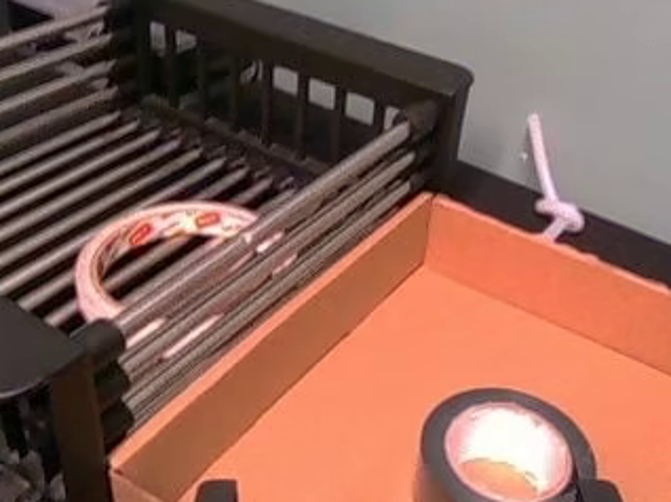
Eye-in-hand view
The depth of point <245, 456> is 0.303 m.
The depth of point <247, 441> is 0.308 m.
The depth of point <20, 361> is 0.216 m.
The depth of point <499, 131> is 0.481 m.
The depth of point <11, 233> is 0.391 m.
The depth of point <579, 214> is 0.431 m.
